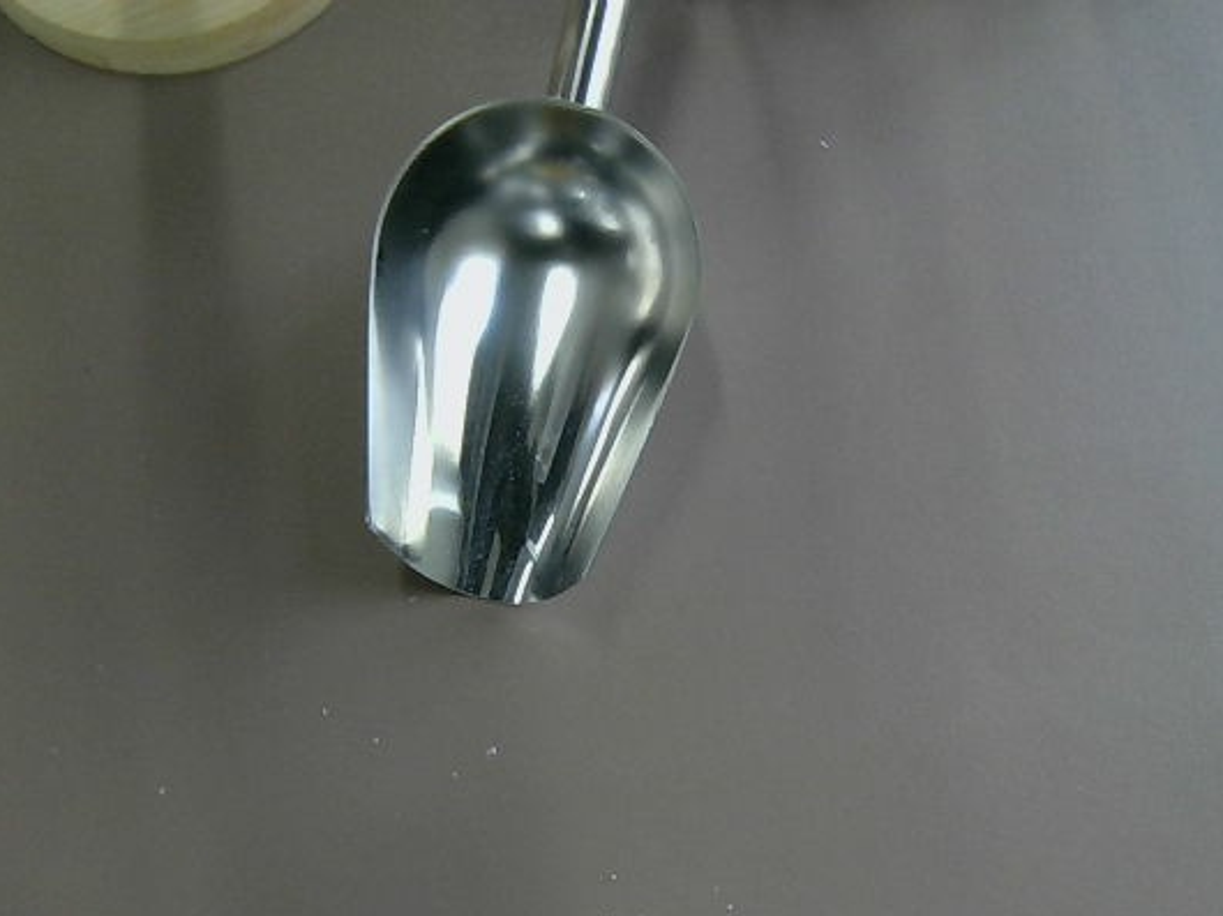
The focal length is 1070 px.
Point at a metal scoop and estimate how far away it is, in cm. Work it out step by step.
Pixel: (531, 347)
Edges: (533, 100), (533, 601)
Apparent size = 601 - 100 = 501 px
Actual size: about 15.0 cm
Distance from the camera = focal length * actual size / apparent size = 1070 * 15.0 / 501 = 32.0 cm
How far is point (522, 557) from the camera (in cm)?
33.2
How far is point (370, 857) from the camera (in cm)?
32.8
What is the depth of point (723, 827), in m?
0.331
